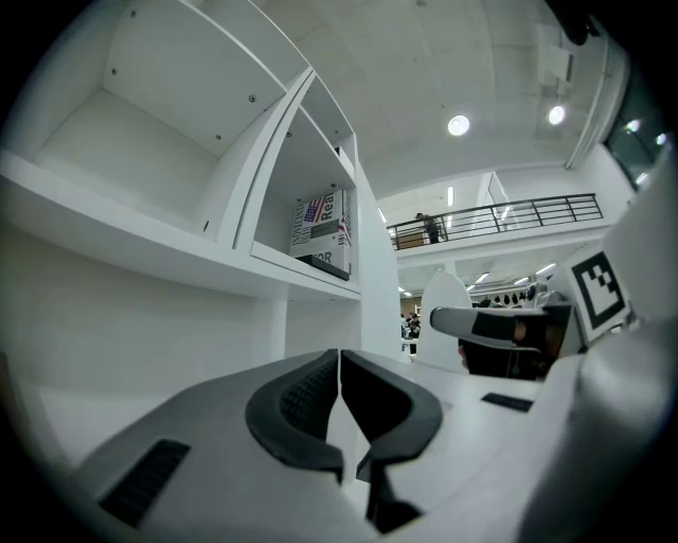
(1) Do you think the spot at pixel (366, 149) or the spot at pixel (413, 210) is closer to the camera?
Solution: the spot at pixel (366, 149)
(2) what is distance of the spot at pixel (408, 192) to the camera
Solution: ~4.48 metres
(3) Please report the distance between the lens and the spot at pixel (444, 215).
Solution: ~3.65 metres
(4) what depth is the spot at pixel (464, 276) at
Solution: ~3.62 metres
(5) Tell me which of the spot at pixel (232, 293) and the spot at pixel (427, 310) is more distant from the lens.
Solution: the spot at pixel (427, 310)
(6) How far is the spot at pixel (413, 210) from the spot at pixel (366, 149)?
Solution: ~2.43 metres
